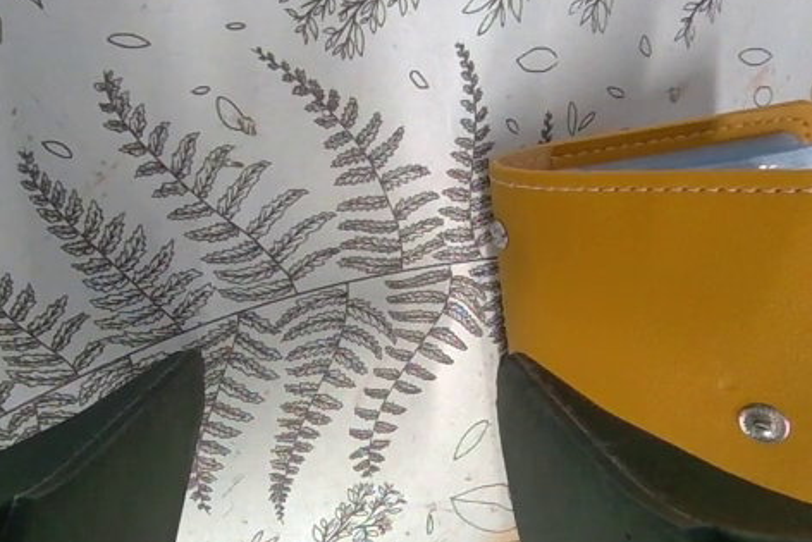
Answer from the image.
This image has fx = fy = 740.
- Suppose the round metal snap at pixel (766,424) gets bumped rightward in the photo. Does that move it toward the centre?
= no
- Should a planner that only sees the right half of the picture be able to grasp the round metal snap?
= yes
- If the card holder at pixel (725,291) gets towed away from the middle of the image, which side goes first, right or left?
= right
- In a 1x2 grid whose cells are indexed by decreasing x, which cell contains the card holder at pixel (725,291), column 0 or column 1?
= column 0
